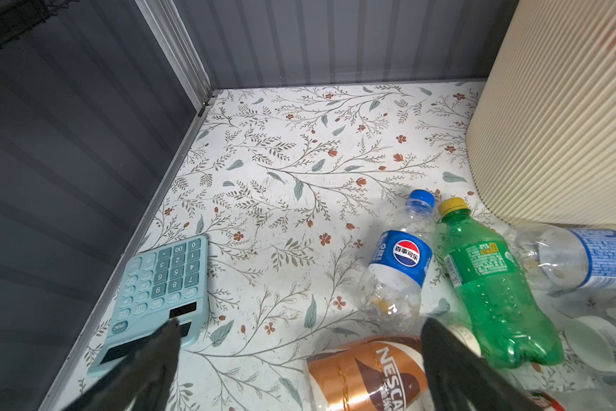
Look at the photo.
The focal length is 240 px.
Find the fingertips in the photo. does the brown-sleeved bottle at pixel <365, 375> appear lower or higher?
lower
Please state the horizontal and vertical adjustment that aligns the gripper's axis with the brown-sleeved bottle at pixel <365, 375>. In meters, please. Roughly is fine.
right 0.06 m / down 0.13 m
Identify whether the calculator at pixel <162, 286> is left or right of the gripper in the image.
left
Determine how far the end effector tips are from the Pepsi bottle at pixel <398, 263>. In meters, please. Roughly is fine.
0.18 m
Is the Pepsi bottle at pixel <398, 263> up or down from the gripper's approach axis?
down
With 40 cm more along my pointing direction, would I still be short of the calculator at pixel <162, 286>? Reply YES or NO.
NO
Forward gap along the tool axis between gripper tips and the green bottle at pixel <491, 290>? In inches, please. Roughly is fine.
4 in
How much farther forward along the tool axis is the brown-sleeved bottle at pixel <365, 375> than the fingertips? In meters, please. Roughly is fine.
0.06 m
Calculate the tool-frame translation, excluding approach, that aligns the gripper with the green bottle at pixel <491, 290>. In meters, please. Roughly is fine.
right 0.18 m / down 0.09 m
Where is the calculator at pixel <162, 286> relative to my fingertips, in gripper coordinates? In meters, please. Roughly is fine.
left 0.17 m / down 0.15 m / forward 0.17 m
